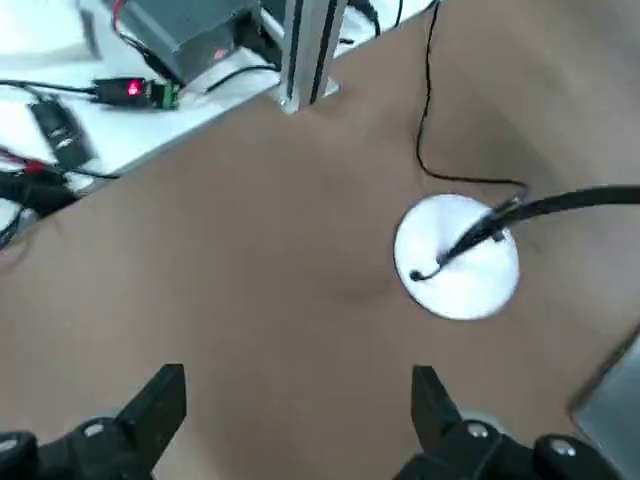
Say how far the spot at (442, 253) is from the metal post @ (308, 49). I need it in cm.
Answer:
24.4 centimetres
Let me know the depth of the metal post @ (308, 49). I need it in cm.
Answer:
36.1 centimetres
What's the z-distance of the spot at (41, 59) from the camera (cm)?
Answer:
42.7 centimetres
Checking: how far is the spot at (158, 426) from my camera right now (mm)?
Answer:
117 millimetres
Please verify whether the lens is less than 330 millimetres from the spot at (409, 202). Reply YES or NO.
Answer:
NO
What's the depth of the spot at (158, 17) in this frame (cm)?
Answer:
41.0 centimetres
